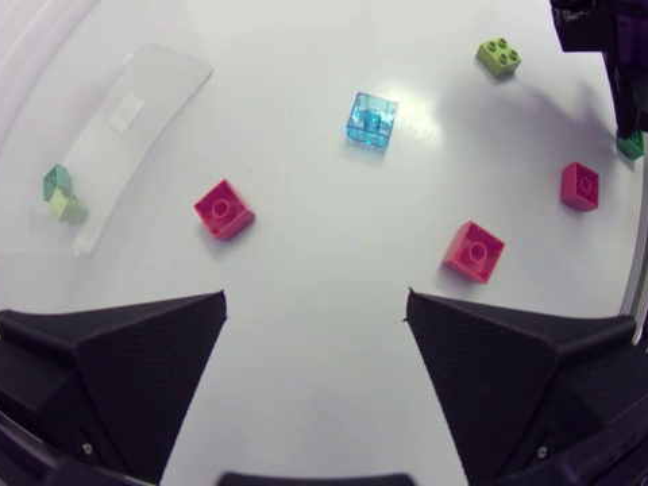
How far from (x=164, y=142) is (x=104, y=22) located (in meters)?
0.330

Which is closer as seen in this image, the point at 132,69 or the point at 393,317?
the point at 393,317

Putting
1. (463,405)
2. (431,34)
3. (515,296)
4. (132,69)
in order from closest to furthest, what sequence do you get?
(463,405) → (515,296) → (431,34) → (132,69)

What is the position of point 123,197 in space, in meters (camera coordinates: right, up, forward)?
(-0.189, 0.040, 0.242)

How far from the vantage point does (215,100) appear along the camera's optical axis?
24.5 centimetres

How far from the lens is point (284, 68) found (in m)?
0.242

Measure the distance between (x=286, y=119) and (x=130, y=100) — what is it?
18.9cm

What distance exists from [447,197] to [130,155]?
11.34 inches

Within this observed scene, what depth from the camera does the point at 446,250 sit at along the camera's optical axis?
0.209m

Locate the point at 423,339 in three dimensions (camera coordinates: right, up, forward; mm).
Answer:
(34, -34, 98)

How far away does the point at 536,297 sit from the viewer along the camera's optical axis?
19.7 centimetres

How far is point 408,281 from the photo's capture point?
0.210 m

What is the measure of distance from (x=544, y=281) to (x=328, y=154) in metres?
0.202

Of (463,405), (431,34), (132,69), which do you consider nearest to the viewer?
(463,405)

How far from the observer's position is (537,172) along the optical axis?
0.209 m

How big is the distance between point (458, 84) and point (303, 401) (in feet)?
0.948

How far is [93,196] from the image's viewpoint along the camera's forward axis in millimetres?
247

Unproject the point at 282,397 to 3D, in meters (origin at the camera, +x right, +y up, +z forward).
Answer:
(-0.030, -0.116, 0.207)

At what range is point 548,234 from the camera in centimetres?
20.2

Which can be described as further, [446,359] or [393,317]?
[393,317]

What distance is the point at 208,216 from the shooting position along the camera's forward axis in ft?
0.698

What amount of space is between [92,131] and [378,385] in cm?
38.4

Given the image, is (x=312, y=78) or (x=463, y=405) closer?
(x=463, y=405)
